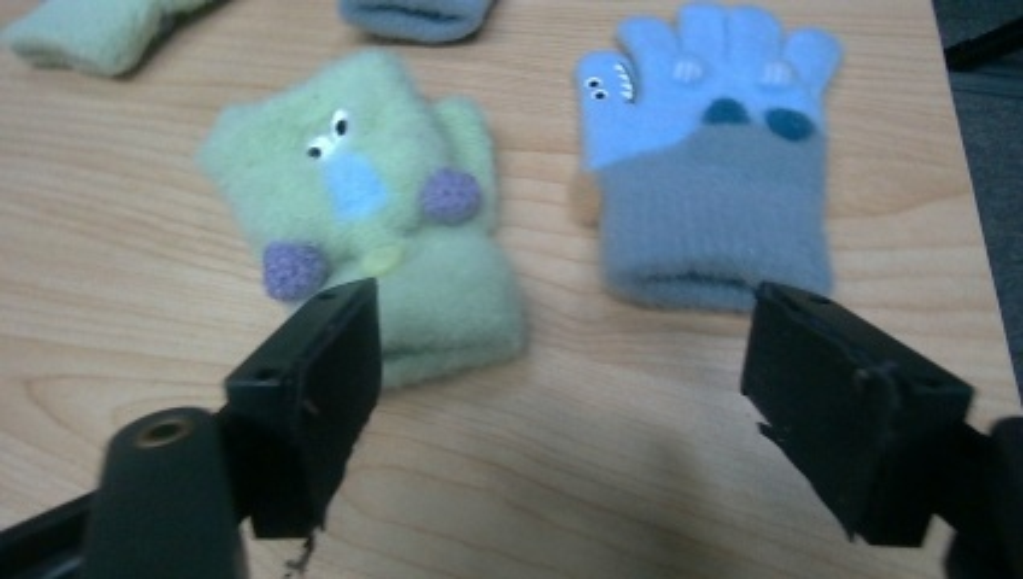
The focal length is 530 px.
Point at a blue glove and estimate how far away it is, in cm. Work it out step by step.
Location: (710, 145)
Edge pixels: (581, 152), (825, 162)
Size in pixels = √((825 - 581)² + (162 - 152)²) = 244 px
True size ≈ 7.0 cm
Distance from the camera = focal length · true size / size in pixels = 530 · 7.0 / 244 = 15.2 cm
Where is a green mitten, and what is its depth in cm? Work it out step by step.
Location: (365, 230)
Edge pixels: (265, 279), (496, 176)
Size in pixels = √((496 - 265)² + (279 - 176)²) = 253 px
True size ≈ 7.0 cm
Distance from the camera = focal length · true size / size in pixels = 530 · 7.0 / 253 = 14.7 cm
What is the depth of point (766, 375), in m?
0.089
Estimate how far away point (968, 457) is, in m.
0.063
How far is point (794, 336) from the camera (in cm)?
8.1
